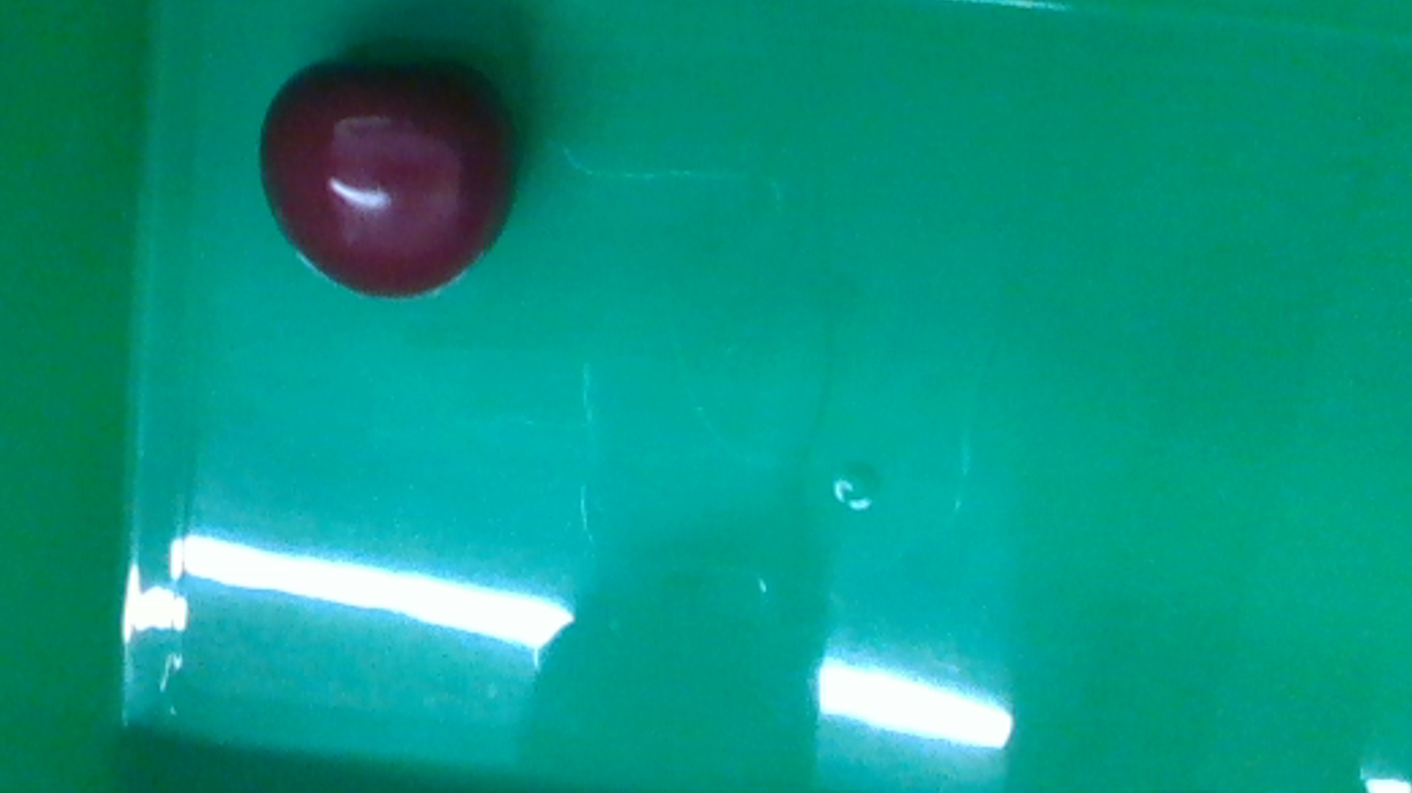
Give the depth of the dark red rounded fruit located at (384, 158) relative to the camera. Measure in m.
Roughly 0.336 m.

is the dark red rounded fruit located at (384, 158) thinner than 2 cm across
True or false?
False.

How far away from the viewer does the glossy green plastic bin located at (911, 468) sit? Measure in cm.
Roughly 38.8 cm.

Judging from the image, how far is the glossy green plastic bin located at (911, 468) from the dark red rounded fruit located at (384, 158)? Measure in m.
Roughly 0.146 m.

